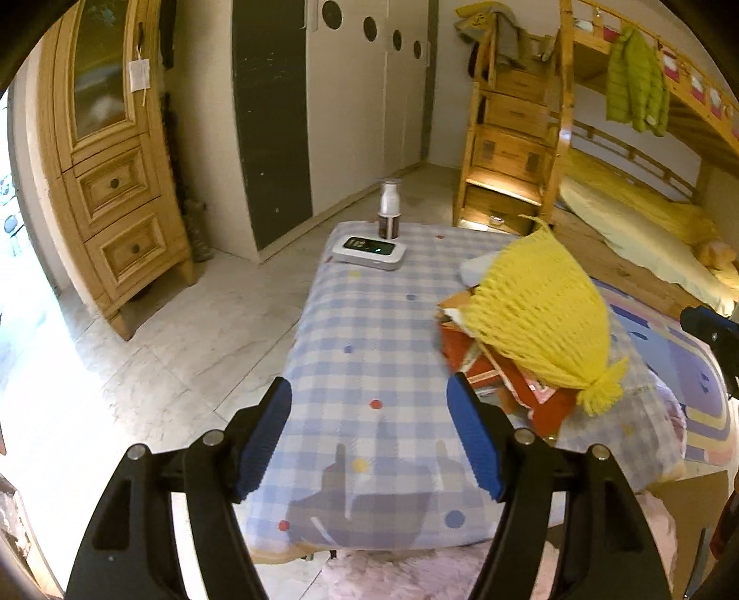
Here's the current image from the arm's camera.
**Question:** Could you figure out which of the surface at (130,254) and the checked table at (369,333) is farther away?
A) the surface at (130,254)
B) the checked table at (369,333)
**Answer:** A

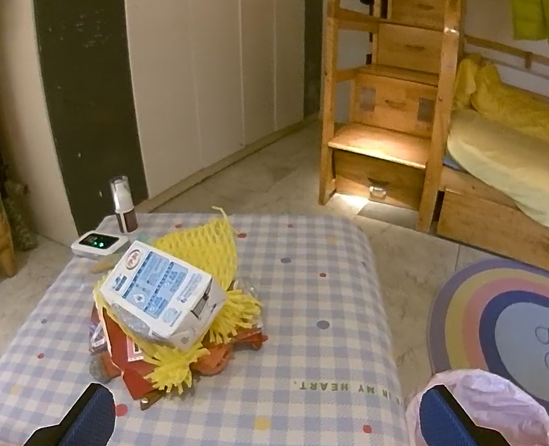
**Question:** Could you figure out which of the carton at (163,300) and the netting at (200,247) is farther away?
A) the netting
B) the carton
**Answer:** A

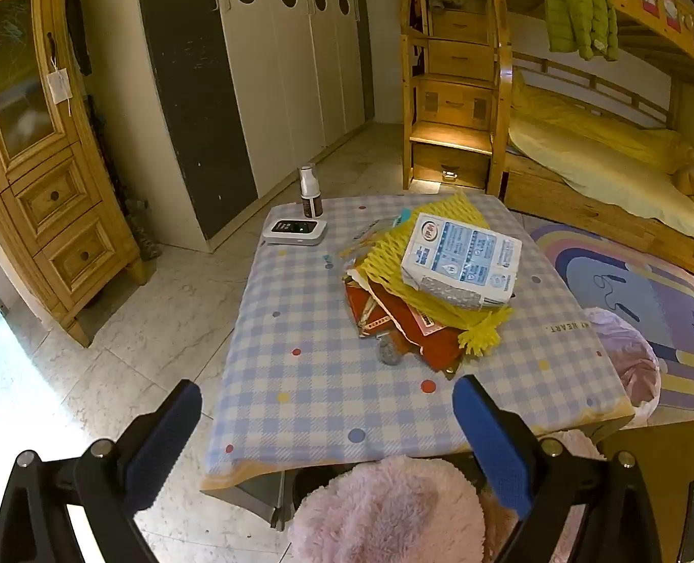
**Question:** Could you figure out which of the small bottle at (310,191) and the checked table at (318,401) is farther away?
A) the small bottle
B) the checked table
**Answer:** A

